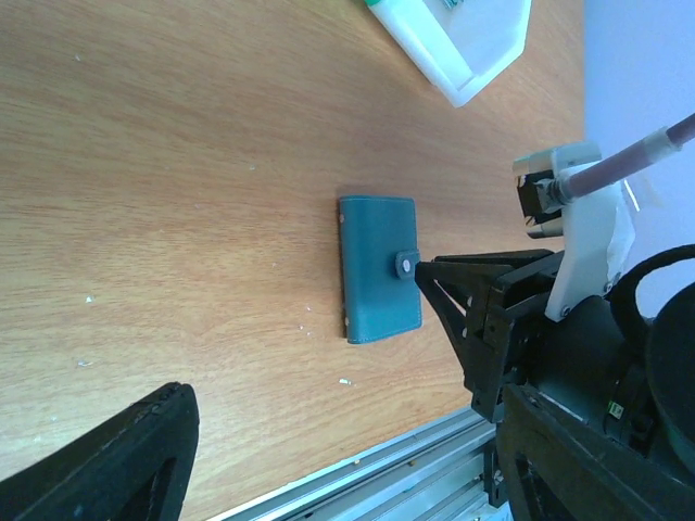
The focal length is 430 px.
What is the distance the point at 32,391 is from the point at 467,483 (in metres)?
0.40

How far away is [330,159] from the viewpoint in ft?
0.99

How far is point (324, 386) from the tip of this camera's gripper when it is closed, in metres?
0.21

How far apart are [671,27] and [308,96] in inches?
27.75

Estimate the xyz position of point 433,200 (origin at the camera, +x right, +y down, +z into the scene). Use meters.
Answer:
(0.083, -0.053, 0.391)

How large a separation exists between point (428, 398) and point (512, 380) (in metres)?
0.19

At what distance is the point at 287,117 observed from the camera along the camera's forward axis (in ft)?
0.90

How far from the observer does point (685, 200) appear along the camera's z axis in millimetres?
644

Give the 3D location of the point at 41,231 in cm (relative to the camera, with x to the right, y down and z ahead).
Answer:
(-13.0, -1.1, 18.2)

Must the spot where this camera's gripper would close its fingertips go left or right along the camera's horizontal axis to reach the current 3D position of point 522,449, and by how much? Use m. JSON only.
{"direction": "right", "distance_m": 0.036}

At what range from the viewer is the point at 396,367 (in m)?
0.35

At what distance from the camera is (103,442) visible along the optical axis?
0.07 metres

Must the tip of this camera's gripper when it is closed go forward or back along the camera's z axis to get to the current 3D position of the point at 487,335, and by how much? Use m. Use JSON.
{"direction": "forward", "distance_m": 0.102}

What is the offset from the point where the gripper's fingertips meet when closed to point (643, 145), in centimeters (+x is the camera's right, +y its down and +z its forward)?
(10.3, -7.2, 5.0)

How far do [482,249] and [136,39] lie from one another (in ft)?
1.19

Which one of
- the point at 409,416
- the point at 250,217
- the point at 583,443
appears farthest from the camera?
the point at 409,416

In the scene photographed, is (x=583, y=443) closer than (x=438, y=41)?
Yes

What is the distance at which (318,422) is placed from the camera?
291mm

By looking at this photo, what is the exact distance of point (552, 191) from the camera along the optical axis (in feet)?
0.59

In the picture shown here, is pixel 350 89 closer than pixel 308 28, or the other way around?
pixel 308 28

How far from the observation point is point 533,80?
21.97 inches

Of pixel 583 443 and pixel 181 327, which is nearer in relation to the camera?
pixel 583 443

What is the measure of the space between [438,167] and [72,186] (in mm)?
298

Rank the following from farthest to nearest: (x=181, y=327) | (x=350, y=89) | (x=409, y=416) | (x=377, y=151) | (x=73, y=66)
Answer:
1. (x=409, y=416)
2. (x=377, y=151)
3. (x=350, y=89)
4. (x=181, y=327)
5. (x=73, y=66)

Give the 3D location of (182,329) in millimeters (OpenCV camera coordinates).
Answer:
(-86, 38, 225)

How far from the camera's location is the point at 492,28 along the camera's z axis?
36.2 centimetres

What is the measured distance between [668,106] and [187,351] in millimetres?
790
